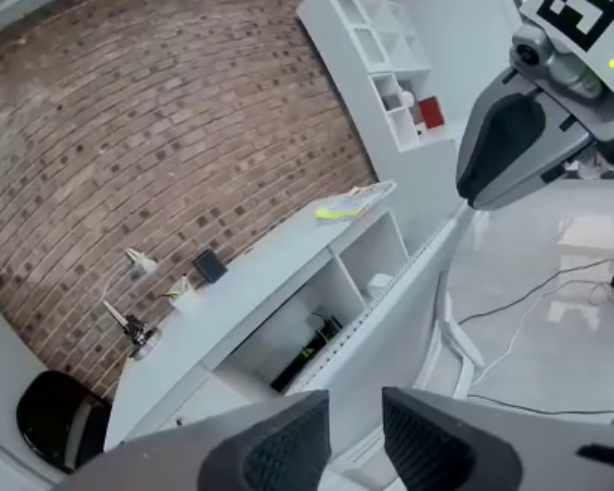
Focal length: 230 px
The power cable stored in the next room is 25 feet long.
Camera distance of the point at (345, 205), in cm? 78.1 cm
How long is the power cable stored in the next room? 25 feet
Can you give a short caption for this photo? Tilted robot view of a brick-walled room
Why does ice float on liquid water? Ice floats because it is less dense than liquid water.
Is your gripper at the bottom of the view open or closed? It is open, with a gap between its two fingers.
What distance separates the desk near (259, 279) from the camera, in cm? 70.8 cm
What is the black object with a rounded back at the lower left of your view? A chair
